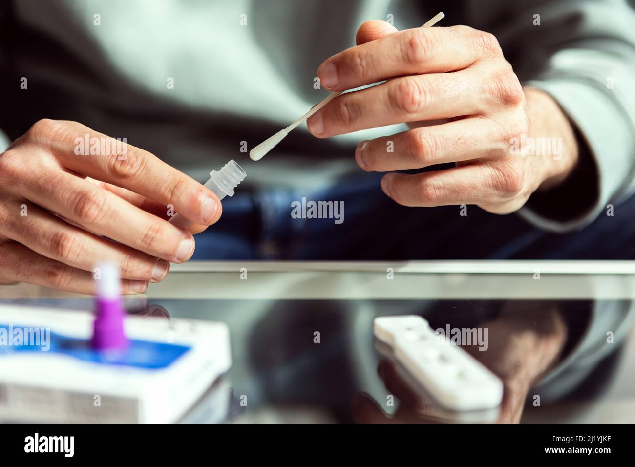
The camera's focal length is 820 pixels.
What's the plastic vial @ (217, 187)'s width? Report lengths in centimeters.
I'd put it at 1.4 centimeters.
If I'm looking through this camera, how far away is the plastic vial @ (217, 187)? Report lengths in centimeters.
Depth: 42.3 centimeters.
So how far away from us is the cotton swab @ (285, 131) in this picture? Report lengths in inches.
About 16.0 inches from the camera.
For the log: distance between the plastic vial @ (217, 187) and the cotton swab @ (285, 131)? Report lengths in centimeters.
About 4.8 centimeters.
